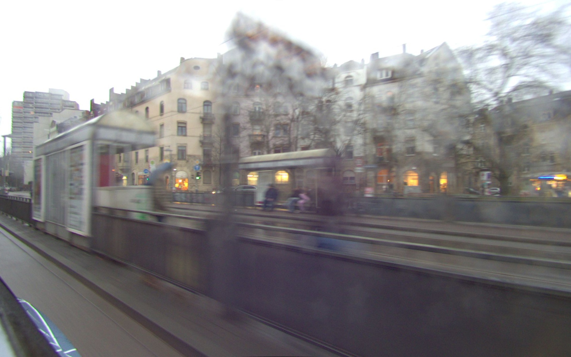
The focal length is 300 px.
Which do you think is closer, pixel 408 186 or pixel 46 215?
pixel 46 215

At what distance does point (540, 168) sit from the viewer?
19.8 meters

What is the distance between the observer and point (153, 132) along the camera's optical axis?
269 inches

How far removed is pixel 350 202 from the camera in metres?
2.52

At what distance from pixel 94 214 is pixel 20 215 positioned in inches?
322

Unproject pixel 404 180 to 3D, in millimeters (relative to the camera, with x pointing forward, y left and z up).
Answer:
(39717, -16469, -344)

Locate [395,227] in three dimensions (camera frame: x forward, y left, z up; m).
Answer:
(9.60, -3.72, -1.57)

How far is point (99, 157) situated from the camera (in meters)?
6.26

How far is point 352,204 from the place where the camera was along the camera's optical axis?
2.51 metres

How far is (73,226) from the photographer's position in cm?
639

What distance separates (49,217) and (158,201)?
15.2ft

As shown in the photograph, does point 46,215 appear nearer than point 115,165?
No

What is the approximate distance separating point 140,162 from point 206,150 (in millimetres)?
13284

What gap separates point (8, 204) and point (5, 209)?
82cm

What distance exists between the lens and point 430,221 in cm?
1064

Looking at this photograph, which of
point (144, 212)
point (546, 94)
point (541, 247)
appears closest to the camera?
point (144, 212)

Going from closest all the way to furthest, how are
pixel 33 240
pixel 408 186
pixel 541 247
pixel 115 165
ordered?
1. pixel 115 165
2. pixel 541 247
3. pixel 33 240
4. pixel 408 186

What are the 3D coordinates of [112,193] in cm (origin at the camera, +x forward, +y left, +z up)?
(532, 301, -27)

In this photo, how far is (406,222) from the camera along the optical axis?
34.5 feet

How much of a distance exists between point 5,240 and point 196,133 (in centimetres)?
3746

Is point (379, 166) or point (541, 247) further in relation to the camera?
point (379, 166)

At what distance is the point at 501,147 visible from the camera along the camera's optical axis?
1993cm

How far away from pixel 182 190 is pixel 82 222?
39.4 m
